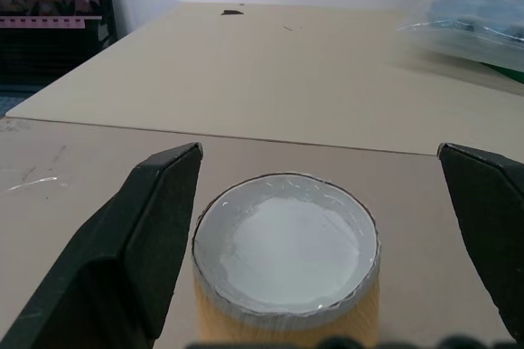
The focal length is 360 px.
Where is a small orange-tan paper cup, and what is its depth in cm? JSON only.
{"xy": [287, 249], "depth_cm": 9.3}
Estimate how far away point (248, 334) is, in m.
0.088
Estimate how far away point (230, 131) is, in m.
0.297
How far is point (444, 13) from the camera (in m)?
0.373
